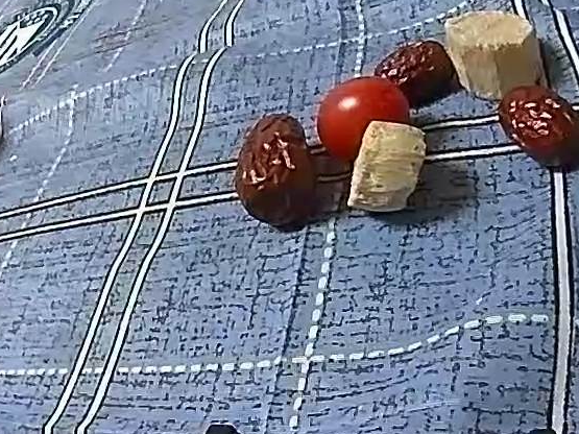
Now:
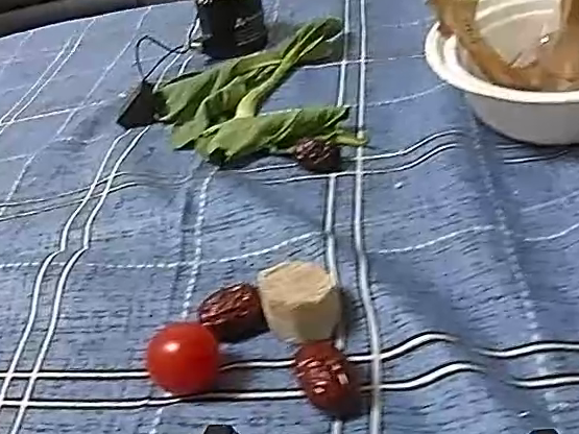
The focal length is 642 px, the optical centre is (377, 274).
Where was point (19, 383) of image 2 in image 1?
[163, 186]
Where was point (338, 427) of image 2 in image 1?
[560, 178]
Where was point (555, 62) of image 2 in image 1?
out of view
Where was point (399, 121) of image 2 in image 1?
out of view
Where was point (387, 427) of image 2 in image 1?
out of view
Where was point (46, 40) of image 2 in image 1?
out of view
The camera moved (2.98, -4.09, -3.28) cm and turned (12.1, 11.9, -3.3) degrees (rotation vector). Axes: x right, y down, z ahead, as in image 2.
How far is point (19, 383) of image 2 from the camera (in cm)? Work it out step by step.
In image 1: (163, 186)
Lens distortion: too large to triangulate
Depth by eye ≈ 25.4 cm
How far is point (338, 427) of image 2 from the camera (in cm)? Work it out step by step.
In image 1: (560, 178)
Lens distortion: too large to triangulate
Depth by eye ≈ 22.5 cm
